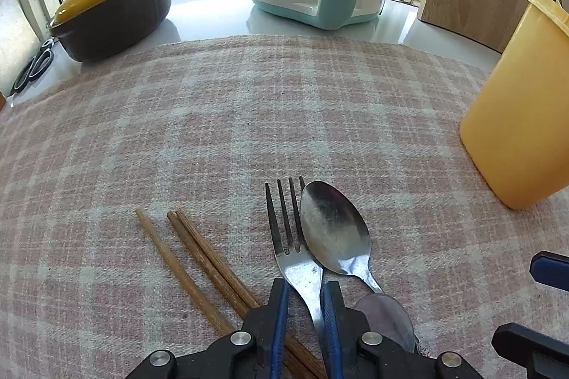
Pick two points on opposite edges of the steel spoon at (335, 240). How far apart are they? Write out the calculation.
True size ≈ 3.3 cm
Endpoints: (309, 249), (368, 230)
Size in pixels = sqrt((368 - 309)^2 + (249 - 230)^2) = 62 px
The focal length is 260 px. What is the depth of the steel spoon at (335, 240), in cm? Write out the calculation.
Distance = focal length * true size / size in pixels = 260 * 3.3 / 62 = 13.8 cm
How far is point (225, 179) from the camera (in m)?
0.147
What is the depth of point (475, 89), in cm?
21.9
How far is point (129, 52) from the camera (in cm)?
19.9
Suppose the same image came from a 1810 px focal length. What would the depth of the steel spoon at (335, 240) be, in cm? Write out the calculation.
Distance = focal length * true size / size in pixels = 1810 * 3.3 / 62 = 96.3 cm
